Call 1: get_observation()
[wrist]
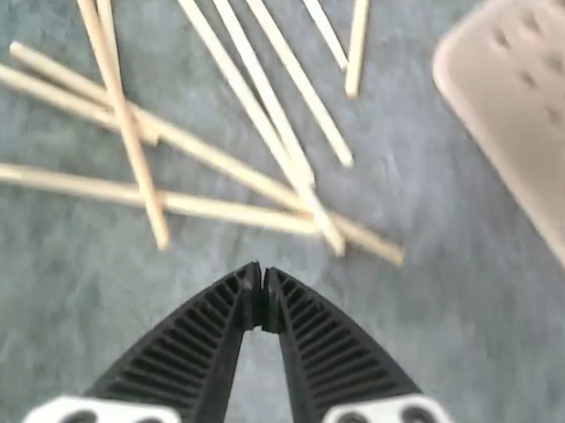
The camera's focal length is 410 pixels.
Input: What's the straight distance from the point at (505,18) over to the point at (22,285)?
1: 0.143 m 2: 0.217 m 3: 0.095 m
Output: 2
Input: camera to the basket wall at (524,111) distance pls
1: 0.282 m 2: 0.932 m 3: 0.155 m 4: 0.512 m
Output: 3
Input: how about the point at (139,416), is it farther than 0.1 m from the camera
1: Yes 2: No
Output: 2
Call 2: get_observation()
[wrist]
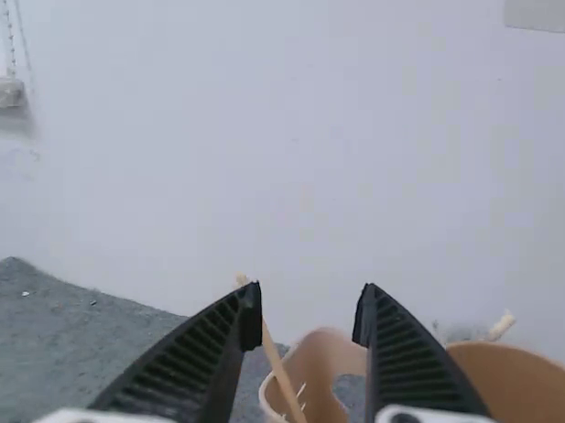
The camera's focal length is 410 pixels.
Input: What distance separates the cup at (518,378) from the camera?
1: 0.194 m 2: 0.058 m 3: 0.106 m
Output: 1
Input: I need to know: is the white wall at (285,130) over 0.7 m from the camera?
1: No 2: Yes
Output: 1
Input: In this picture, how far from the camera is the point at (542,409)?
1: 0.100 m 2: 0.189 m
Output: 2
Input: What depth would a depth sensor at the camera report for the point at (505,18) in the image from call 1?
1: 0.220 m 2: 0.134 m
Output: 2
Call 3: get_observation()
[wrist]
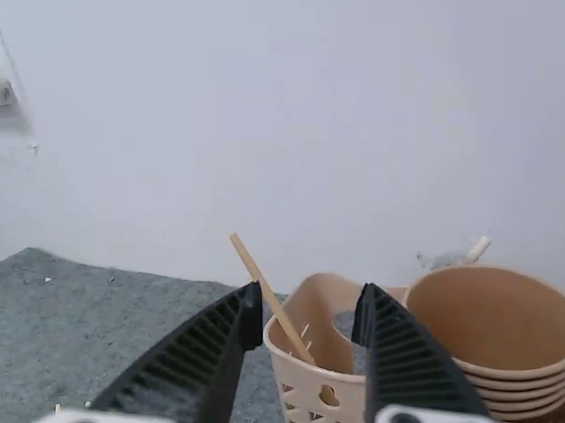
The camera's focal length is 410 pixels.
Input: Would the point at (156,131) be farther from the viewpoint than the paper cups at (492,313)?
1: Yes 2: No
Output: 1
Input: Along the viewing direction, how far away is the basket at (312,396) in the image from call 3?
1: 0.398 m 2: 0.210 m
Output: 2
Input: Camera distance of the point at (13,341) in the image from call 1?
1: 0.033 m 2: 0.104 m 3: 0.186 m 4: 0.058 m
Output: 3
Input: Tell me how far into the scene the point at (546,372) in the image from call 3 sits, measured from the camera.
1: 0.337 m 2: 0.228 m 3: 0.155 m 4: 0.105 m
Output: 3
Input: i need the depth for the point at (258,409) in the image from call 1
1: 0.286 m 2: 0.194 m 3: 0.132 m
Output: 2
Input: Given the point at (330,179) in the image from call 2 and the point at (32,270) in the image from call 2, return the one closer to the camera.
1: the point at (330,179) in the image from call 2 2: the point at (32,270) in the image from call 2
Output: 1
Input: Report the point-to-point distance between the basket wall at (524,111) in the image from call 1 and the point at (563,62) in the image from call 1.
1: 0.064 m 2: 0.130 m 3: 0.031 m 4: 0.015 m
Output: 3
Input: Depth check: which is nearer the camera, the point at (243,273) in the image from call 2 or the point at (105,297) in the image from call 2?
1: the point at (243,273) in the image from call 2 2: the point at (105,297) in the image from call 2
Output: 1
